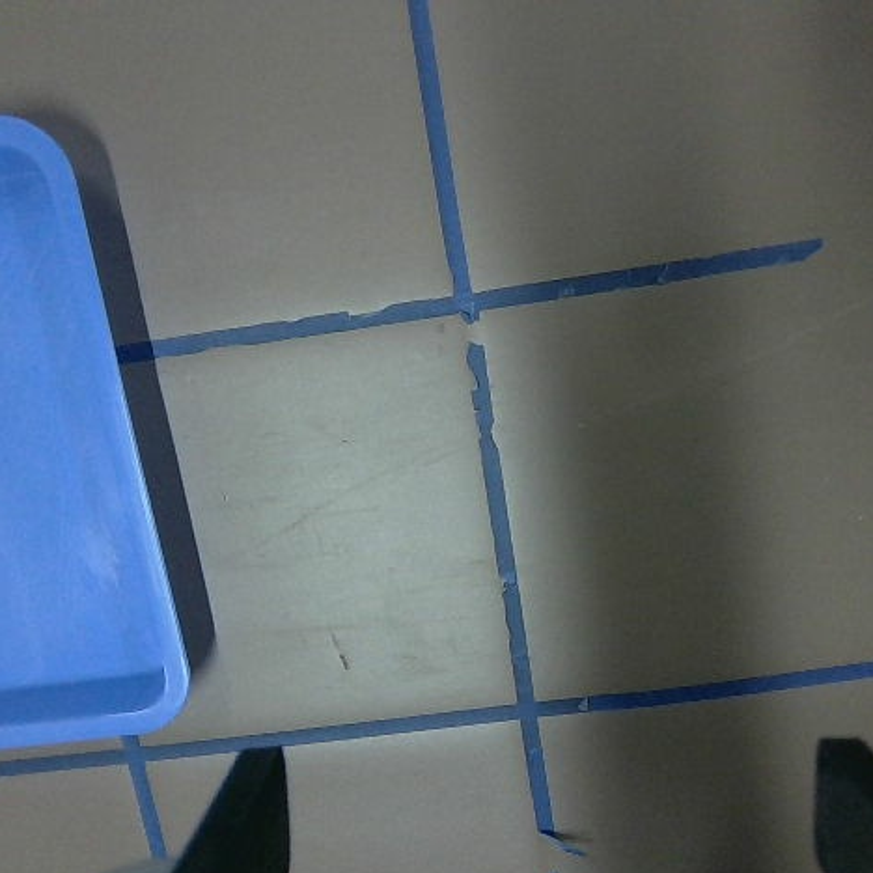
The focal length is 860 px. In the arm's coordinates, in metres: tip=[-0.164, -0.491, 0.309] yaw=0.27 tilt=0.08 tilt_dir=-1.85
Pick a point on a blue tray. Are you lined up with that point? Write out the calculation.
Blue tray: pixel (15, 526)
Spot straight below the gripper: (528, 453)
Offset right in the picture ≈ -0.292 m
Offset up in the picture ≈ -0.040 m
Picture right, in the arm's axes = (cos(yaw), sin(yaw)) = (cos(0.27), sin(0.27)) = (0.964, 0.267)
Picture up, in the arm's axes = (-sin(yaw), cos(yaw)) = (-0.267, 0.964)
Move = offset right * picture right + offset up * picture up = -0.292 * (0.964, 0.267) + (-0.040) * (-0.267, 0.964) = (-0.271, -0.117) m
New position = tip + move = (-0.164, -0.491) + (-0.271, -0.117) = (-0.435, -0.608) m
Distance to move = sqrt((-0.271)^2 + (-0.117)^2) = 0.295 m
Lined up (within 0.02 m)? 0.295 >= 0.02, so no
